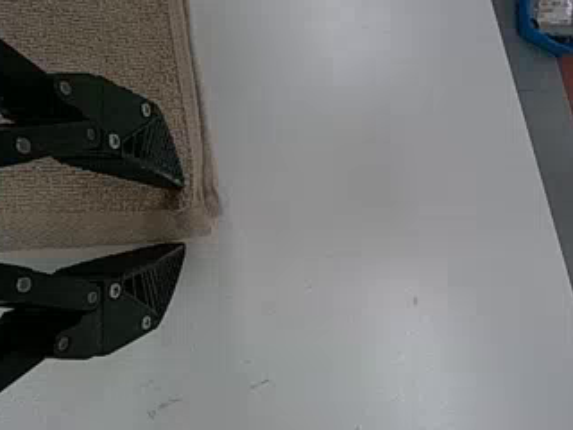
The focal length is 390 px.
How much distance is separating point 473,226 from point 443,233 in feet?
0.100

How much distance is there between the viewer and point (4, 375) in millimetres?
112

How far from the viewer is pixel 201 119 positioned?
22.7 centimetres

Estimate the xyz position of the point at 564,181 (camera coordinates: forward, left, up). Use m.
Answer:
(1.614, -1.231, 0.147)

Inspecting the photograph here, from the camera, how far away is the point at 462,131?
0.298m

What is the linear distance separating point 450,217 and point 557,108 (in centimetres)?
188.9

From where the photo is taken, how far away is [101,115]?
0.440 feet

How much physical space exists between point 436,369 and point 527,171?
18.7 centimetres

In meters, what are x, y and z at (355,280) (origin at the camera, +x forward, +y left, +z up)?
(0.241, -0.044, -0.041)

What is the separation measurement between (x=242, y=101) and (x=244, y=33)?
0.157 ft

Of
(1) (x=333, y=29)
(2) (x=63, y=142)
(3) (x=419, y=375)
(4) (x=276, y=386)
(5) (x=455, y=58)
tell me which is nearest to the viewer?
(2) (x=63, y=142)

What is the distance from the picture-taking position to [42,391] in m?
0.180

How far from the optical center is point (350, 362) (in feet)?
0.752

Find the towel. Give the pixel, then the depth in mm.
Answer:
(101, 196), 199 mm

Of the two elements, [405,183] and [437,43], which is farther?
[437,43]

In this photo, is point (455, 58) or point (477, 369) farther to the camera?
point (455, 58)

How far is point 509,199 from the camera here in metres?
0.300

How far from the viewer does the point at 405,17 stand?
30.2cm
